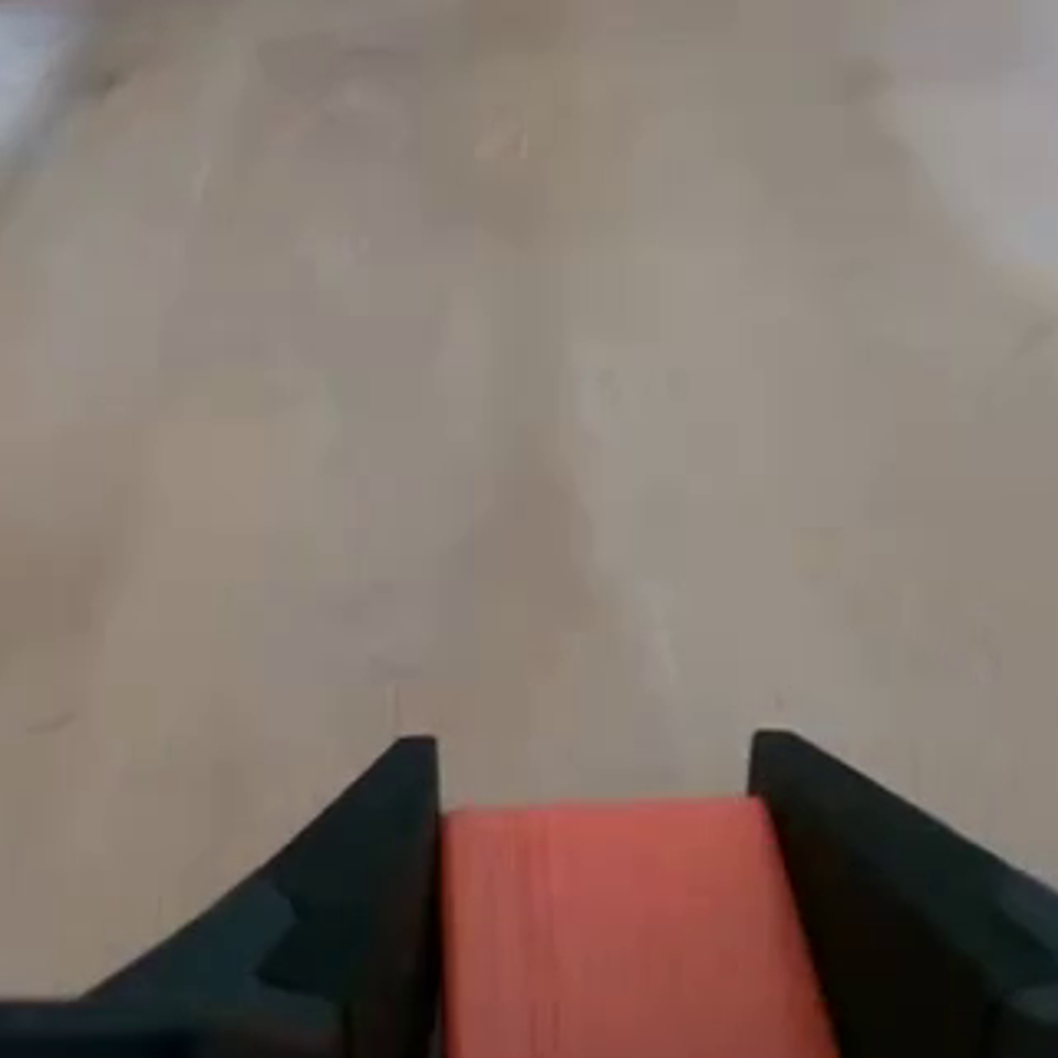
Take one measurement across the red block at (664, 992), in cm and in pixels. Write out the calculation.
Actual size ≈ 3.0 cm
Opposite edges: (442, 998), (817, 989)
Size in the image = √((817 - 442)² + (998 - 989)²) = 375 px
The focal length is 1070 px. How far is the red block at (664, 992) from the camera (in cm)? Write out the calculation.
Depth = focal length · actual size / size in the image = 1070 · 3.0 / 375 = 8.6 cm
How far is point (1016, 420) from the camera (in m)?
0.15
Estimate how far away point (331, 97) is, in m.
0.25
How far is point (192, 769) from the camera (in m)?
0.12
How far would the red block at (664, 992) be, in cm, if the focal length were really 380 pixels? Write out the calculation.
Depth = focal length · actual size / size in the image = 380 · 3.0 / 375 = 3.0 cm
